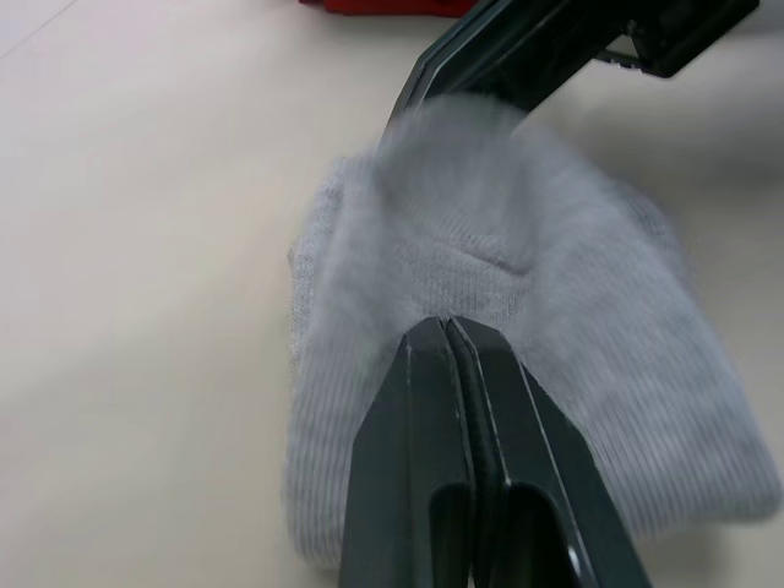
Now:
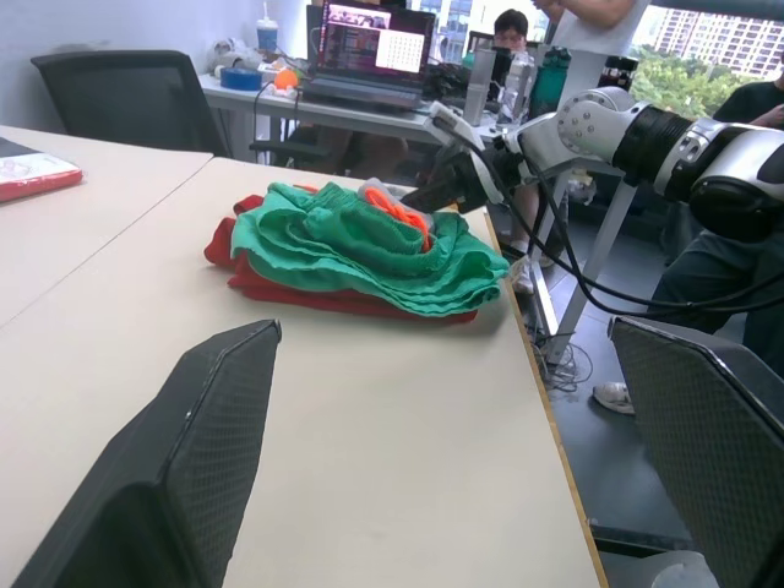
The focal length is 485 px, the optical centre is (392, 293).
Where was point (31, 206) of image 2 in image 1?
out of view
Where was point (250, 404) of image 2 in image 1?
on the gripper
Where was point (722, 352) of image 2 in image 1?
on the gripper
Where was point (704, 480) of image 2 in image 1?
on the gripper
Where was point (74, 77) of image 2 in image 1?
out of view
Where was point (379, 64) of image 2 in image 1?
out of view
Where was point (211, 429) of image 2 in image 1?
on the gripper
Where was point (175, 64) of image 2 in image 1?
out of view
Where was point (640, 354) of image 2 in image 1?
on the gripper
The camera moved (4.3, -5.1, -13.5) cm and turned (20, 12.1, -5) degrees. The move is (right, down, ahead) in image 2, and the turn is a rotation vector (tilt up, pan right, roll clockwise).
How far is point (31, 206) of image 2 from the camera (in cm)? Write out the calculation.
In image 1: out of view, so can't triangulate
Depth ≈ 47.8 cm
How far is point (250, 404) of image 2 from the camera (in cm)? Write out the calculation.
In image 1: it moves with the camera, so can't triangulate
Depth ≈ 8.4 cm
